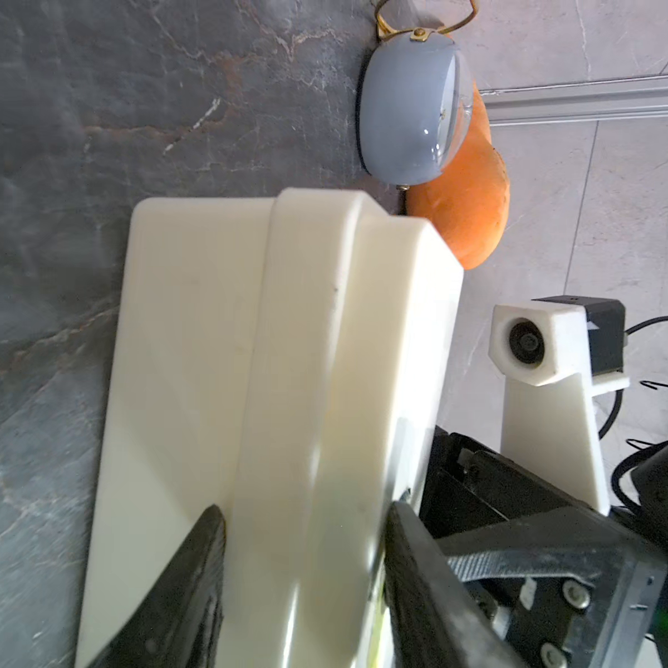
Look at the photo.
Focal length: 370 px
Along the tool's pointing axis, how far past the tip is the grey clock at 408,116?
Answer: ~19.7 centimetres
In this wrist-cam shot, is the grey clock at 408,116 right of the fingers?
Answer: yes
